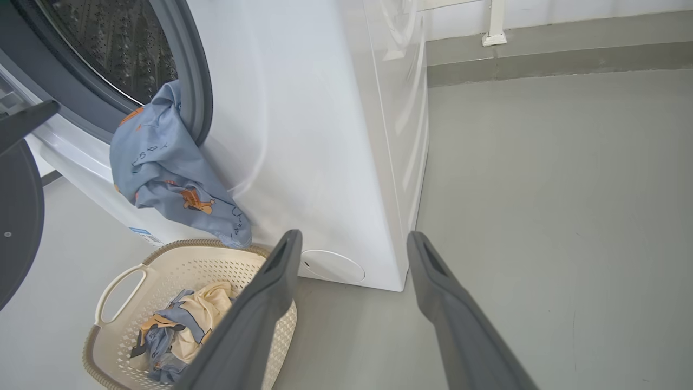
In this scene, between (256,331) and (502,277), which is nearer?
(256,331)

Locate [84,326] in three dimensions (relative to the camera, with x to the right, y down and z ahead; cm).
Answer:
(-60.4, 31.0, 58.4)

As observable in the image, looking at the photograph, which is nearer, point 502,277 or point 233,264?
point 502,277

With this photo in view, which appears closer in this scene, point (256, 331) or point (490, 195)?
point (256, 331)

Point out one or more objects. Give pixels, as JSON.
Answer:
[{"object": "door", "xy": [19, 228]}]

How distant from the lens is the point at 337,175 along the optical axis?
0.859 ft

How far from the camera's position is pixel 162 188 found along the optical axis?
28.3cm

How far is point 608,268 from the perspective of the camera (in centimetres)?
38.0

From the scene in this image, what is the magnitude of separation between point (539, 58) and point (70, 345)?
1351 millimetres

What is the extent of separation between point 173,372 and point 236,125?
407 mm

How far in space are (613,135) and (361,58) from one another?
650 mm

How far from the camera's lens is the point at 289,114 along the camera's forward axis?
8.72 inches

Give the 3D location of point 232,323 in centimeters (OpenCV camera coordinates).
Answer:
(-2.7, 3.1, 6.3)

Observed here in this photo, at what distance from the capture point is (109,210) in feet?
1.672

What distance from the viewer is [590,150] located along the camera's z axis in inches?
20.92

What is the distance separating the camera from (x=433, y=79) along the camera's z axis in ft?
2.730

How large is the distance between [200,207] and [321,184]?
6.09 inches

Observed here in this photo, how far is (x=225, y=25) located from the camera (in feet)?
0.650
